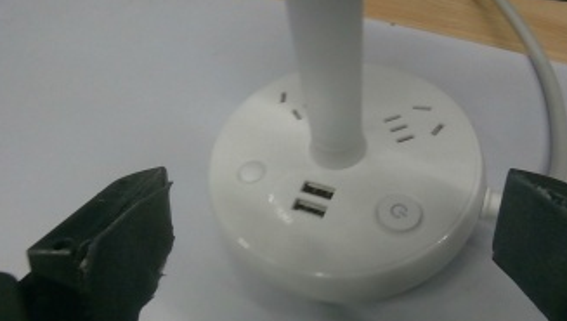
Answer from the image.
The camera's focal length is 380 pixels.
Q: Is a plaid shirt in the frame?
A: no
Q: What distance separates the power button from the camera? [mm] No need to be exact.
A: Maybe 136 millimeters.
